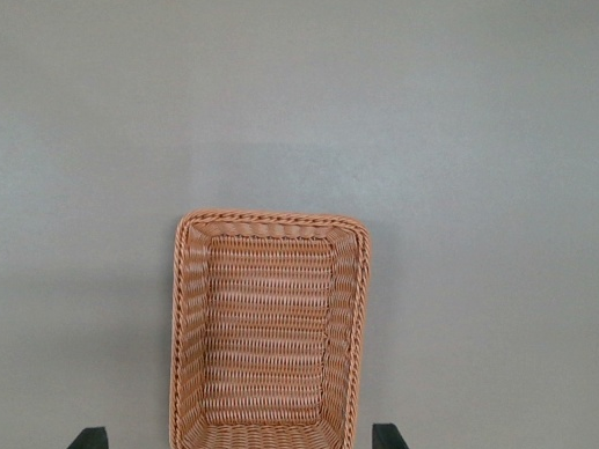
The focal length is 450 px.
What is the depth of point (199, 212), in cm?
55.9
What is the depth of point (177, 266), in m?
0.559
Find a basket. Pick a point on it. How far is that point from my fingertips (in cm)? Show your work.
Where the fingertips would meet: at (241, 433), depth ~ 16.4 cm
Basket: at (271, 285), depth ~ 62.0 cm
Forward = object depth - fingertip depth = 62.0 - 16.4 = 45.6 cm
Right of the fingertips ~ 1.2 cm
Down from the fingertips ~ -3.9 cm
Straight-line distance = sqrt(forward**2 + right**2 + down**2) = sqrt(45.6**2 + 1.2**2 + (-3.9)**2) = 45.8 cm
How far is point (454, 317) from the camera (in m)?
0.627
